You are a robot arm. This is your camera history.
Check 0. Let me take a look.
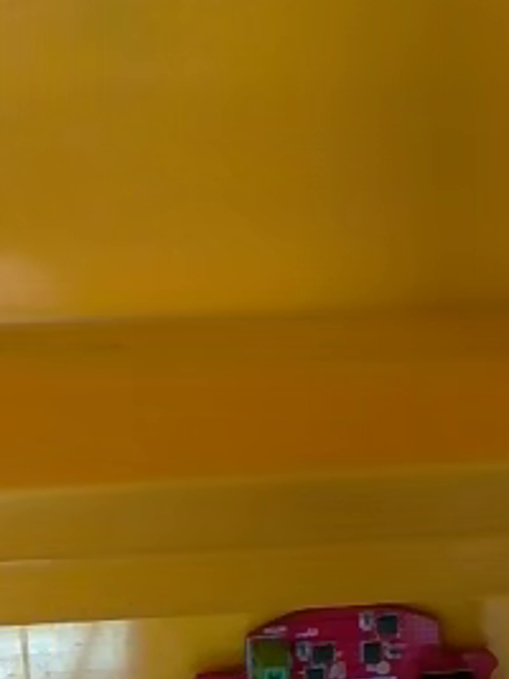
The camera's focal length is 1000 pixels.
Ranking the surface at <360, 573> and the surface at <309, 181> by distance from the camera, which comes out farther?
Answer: surface at <309, 181>
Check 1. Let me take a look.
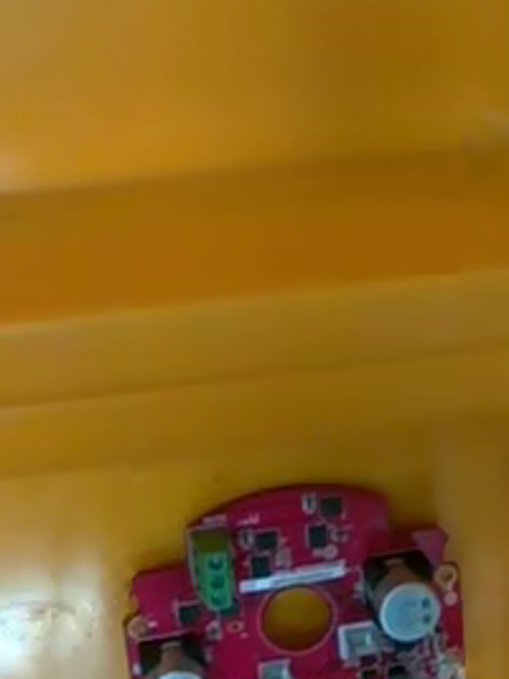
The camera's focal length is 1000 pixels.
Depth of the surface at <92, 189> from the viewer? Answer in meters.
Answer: 0.224
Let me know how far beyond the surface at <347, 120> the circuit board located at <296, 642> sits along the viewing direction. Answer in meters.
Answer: 0.052
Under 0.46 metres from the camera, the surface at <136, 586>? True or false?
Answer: True
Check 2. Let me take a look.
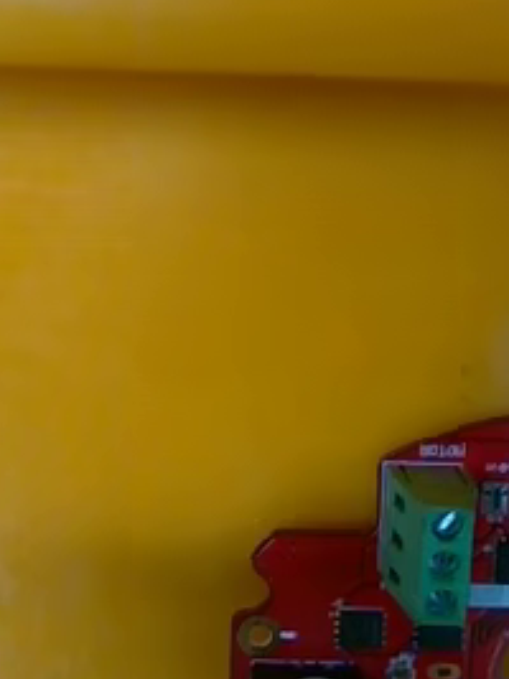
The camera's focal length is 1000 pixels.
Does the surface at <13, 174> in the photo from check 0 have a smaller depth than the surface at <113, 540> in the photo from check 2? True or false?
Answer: False
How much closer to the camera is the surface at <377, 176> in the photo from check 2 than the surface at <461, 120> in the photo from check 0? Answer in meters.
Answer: 0.104
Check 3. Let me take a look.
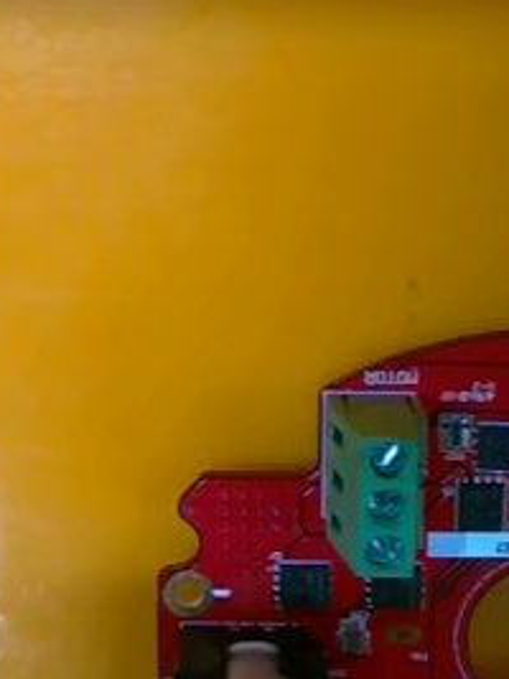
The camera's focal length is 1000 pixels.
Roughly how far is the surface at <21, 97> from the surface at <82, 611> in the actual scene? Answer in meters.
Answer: 0.065
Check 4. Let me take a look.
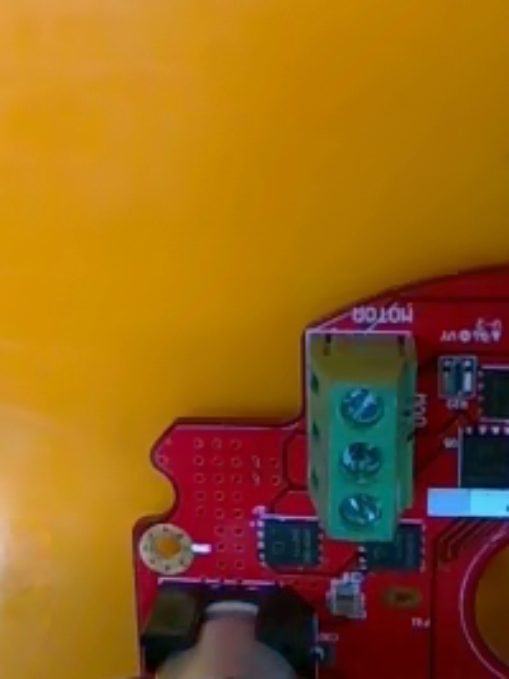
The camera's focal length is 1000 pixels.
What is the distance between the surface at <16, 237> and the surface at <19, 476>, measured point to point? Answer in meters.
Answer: 0.029
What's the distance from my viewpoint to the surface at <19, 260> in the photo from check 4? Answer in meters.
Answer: 0.105
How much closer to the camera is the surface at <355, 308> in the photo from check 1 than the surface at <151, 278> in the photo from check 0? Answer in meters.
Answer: 0.059
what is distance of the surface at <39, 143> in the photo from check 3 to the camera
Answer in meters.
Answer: 0.108
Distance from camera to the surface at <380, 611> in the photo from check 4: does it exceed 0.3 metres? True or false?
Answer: False
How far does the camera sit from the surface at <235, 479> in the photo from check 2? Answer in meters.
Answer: 0.137
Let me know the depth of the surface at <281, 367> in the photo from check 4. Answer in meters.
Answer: 0.109
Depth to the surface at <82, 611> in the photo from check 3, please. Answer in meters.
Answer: 0.130
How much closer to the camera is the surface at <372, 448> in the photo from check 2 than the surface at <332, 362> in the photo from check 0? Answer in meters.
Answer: 0.087
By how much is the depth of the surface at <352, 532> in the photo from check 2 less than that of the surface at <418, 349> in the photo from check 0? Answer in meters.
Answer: 0.091
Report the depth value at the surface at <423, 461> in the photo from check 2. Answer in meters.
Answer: 0.134
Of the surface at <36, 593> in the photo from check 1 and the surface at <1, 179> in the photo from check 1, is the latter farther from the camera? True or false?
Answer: False
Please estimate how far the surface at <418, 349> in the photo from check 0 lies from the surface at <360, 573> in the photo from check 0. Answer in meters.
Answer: 0.057
